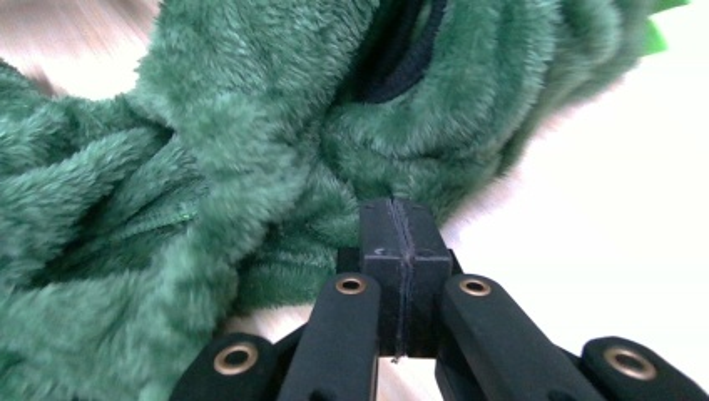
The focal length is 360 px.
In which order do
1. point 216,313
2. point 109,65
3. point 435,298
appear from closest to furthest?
point 435,298 < point 216,313 < point 109,65

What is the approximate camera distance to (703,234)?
0.392ft

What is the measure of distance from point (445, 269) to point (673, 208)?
104 millimetres

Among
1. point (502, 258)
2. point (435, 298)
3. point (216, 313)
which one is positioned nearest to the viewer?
point (435, 298)

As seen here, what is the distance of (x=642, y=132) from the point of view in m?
0.136

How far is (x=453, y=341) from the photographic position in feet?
0.230

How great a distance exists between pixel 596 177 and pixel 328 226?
0.098m

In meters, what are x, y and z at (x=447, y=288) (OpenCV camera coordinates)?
(0.018, 0.017, 0.069)

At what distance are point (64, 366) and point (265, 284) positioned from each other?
0.171 ft

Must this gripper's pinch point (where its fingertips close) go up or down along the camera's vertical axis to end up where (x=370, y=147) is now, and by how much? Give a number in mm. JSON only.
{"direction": "up", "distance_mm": 24}

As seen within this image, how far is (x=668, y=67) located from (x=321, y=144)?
0.146 m

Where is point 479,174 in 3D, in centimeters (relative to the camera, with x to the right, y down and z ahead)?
(4.5, -0.9, 13.1)

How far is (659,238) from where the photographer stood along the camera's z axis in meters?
0.120

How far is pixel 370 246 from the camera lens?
7.9 cm

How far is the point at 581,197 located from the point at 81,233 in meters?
0.166

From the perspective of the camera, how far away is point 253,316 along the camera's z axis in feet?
0.333

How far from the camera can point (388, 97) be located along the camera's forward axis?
129 millimetres

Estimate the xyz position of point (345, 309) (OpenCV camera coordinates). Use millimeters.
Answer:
(-2, 19, 63)

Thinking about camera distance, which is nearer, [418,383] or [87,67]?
[418,383]

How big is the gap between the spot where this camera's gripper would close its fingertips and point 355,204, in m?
0.010

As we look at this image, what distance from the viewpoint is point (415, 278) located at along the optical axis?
0.075 meters

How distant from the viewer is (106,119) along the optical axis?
0.452 feet

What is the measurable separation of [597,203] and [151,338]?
145 mm

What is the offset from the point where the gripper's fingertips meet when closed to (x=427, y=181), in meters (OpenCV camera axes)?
(0.014, -0.012, 0.000)

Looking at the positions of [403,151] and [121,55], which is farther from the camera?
[121,55]

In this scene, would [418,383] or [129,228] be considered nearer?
[418,383]

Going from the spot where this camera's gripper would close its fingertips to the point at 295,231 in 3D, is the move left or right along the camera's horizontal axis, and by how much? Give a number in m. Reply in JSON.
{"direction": "left", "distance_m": 0.027}
